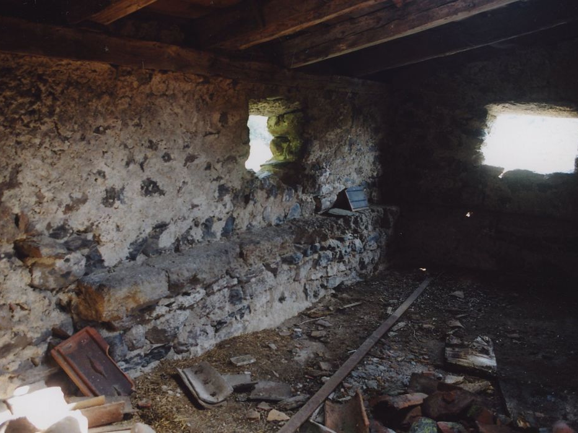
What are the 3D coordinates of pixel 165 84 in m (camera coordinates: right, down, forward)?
(-0.82, -0.88, 2.71)

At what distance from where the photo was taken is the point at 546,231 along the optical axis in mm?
4604

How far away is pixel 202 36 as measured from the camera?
9.10ft

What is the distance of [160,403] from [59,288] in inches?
34.8

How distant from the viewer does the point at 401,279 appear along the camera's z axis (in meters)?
4.81

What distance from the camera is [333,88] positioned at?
4157 millimetres

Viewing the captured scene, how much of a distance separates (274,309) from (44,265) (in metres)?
1.90

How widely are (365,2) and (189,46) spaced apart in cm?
123

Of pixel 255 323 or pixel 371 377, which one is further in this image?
pixel 255 323

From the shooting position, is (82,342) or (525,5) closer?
(82,342)

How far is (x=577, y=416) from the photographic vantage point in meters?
2.49

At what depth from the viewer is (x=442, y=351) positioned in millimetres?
3279

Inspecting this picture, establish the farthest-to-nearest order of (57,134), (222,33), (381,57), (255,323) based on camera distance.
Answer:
(381,57) → (255,323) → (222,33) → (57,134)

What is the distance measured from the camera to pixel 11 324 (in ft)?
7.04

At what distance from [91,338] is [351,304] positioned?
8.20 ft

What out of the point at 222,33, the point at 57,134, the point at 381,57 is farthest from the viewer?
the point at 381,57

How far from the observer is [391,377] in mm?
2899

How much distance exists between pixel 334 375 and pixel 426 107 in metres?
3.57

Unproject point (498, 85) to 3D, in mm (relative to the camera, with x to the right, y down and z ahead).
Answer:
(2333, -1468, 4622)

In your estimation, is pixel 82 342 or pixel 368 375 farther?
pixel 368 375

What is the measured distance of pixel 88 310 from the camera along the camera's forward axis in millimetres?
2360

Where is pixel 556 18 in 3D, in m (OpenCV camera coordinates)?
(2.25, -1.67, 3.49)

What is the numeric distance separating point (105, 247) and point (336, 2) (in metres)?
1.99
